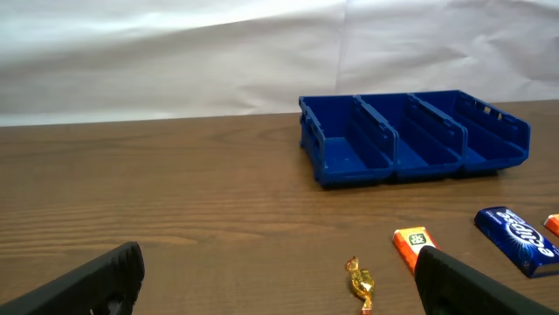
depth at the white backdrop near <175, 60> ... 534 millimeters
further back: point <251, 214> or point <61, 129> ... point <61, 129>
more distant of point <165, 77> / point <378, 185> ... point <165, 77>
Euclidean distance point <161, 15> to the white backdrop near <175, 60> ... 79 millimeters
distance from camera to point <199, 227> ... 336 millimeters
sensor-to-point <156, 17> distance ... 497 millimeters
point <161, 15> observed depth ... 495 millimeters
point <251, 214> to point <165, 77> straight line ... 352 millimeters
